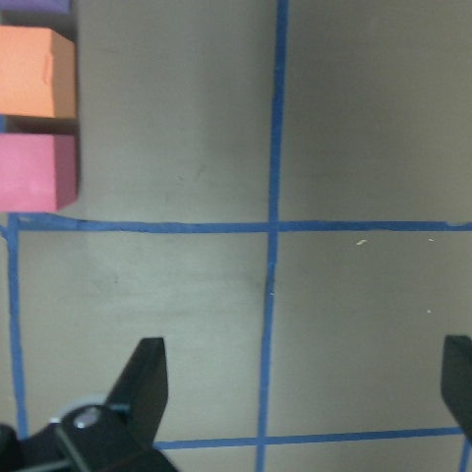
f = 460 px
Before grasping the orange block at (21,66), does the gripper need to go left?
Yes.
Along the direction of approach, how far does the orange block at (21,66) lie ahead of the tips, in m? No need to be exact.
Approx. 0.19 m.
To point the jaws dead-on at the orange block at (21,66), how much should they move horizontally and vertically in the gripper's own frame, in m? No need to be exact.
Left by 0.20 m; up by 0.12 m.
